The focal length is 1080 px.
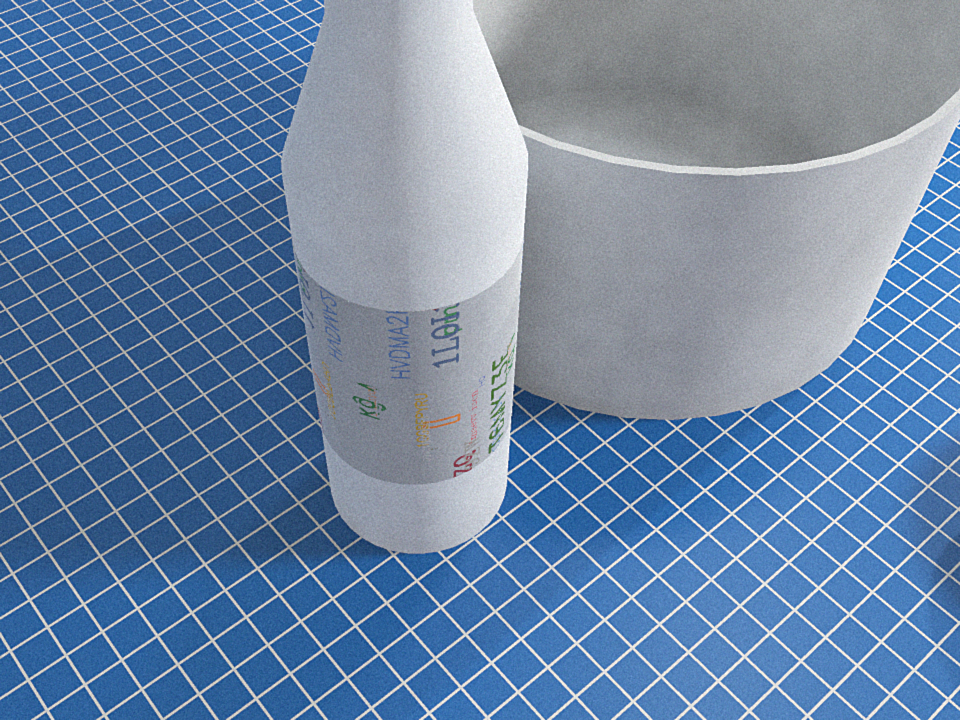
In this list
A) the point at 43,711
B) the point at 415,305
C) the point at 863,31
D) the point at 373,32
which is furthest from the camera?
the point at 863,31

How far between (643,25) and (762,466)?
0.708ft

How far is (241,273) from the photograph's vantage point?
430mm

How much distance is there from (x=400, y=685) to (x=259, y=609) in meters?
0.051

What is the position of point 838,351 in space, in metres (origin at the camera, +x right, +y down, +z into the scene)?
(0.133, -0.003, 0.401)

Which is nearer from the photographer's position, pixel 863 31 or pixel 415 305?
pixel 415 305

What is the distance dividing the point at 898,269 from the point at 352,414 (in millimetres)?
252

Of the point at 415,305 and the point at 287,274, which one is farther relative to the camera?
the point at 287,274

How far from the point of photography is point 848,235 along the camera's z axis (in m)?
0.332

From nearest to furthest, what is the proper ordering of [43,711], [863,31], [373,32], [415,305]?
1. [373,32]
2. [415,305]
3. [43,711]
4. [863,31]

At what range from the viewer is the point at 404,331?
26.8cm

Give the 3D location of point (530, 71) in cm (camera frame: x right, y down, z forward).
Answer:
(2.3, -13.0, 48.8)

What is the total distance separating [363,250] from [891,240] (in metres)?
0.198

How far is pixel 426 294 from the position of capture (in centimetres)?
25.8

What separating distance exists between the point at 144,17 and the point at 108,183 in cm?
12.7

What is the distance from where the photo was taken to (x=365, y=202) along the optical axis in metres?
0.241

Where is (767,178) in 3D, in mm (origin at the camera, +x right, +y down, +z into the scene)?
(79, -50, 299)

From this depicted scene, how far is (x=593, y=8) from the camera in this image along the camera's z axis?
0.474 m

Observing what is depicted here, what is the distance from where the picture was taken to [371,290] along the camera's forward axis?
25.8 cm

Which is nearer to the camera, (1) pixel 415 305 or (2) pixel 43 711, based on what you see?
(1) pixel 415 305

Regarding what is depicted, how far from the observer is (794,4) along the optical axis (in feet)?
1.467

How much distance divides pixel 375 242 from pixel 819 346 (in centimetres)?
19.8

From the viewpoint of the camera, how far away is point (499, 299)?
0.276 m
